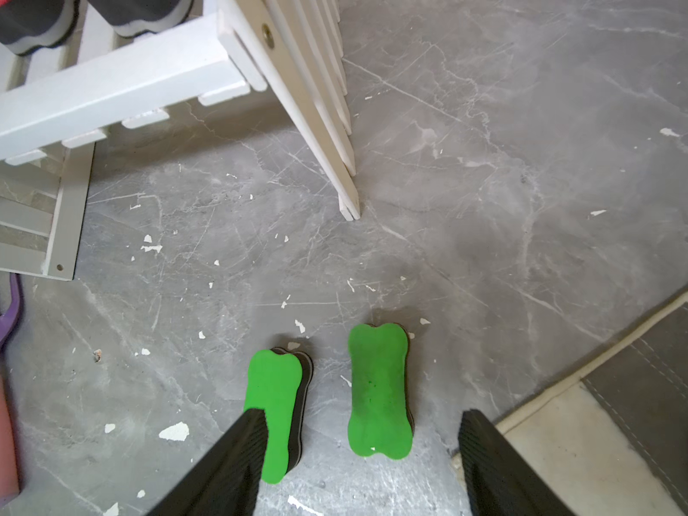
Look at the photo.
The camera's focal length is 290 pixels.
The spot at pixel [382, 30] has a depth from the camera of 265 millimeters.
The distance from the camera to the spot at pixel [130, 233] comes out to 288 millimeters.
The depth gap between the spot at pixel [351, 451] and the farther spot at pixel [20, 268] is 70 millimeters.
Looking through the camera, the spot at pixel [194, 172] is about 285 millimeters away.
